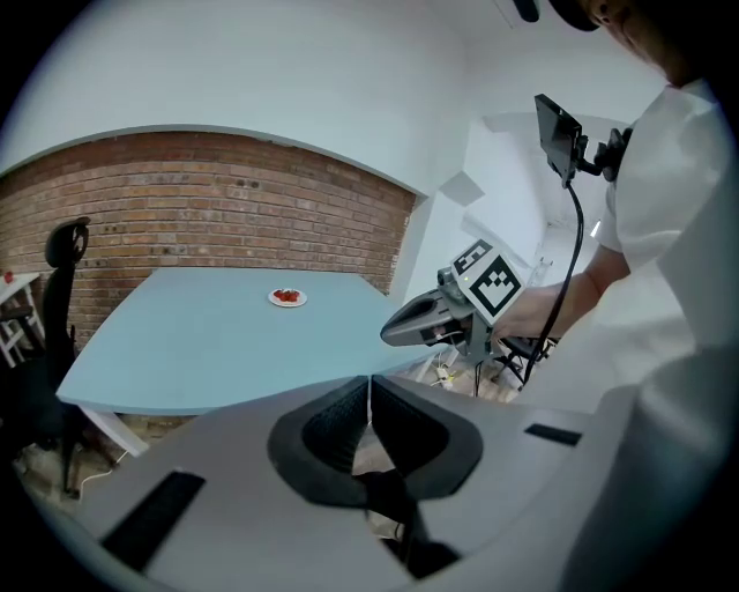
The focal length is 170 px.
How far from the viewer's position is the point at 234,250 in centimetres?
73.5

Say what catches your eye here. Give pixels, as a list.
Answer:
- black office chair (56, 311)
- brick wall (208, 195)

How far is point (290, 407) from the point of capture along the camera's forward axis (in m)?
0.065

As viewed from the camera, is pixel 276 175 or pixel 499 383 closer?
pixel 276 175

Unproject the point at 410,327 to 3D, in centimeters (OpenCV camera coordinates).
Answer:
(5.3, 4.5, 22.2)

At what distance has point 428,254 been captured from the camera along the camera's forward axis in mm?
1214

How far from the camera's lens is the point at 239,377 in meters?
0.303

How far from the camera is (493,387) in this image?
1.398 meters

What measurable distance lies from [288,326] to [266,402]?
484 millimetres

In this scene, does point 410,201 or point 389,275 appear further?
point 389,275

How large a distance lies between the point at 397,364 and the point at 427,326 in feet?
1.004

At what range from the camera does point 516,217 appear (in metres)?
1.834

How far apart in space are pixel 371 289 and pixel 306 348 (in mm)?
583

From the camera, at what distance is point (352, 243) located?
3.516 feet

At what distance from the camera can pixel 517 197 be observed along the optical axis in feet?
5.183

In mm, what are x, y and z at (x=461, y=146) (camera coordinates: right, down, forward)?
(563, -908, 810)

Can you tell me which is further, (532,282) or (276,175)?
(532,282)

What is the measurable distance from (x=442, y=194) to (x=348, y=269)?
82.4 centimetres
